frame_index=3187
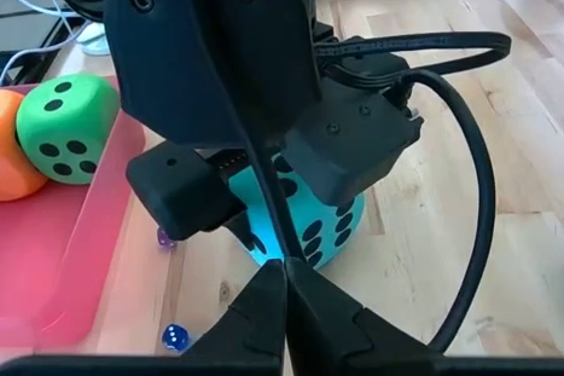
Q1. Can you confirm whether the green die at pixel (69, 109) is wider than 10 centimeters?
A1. Nope

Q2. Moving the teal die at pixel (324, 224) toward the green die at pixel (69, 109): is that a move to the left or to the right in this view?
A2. left

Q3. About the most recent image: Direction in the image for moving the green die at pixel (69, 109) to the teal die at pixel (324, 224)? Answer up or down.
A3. down

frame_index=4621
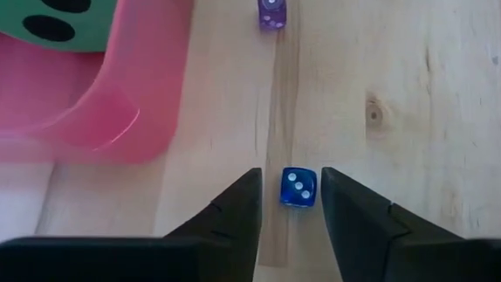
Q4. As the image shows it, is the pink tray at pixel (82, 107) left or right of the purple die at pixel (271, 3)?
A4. left

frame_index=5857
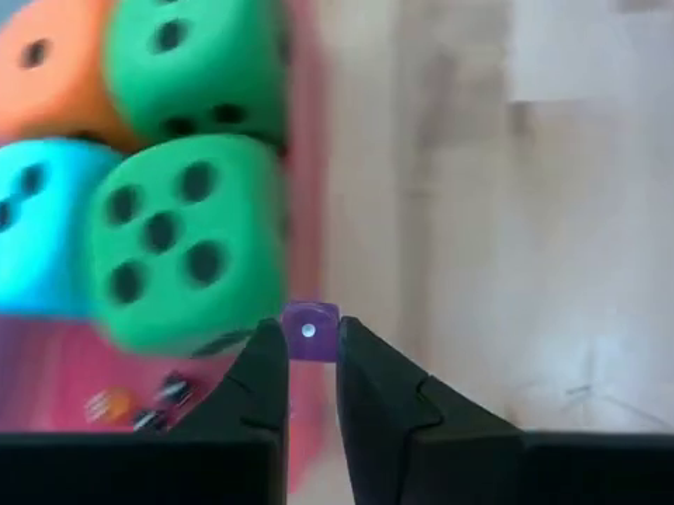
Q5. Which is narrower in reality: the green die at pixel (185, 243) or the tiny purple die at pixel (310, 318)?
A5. tiny purple die

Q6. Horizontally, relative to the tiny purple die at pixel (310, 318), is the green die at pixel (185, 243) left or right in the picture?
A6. left

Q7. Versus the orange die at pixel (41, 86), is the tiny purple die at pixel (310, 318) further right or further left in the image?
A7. right

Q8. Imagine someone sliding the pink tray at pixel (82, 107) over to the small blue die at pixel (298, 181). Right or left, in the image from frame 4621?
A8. right

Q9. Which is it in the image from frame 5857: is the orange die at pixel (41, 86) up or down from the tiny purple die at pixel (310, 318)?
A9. up

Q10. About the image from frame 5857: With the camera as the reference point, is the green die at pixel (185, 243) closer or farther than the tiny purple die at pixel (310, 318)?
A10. farther

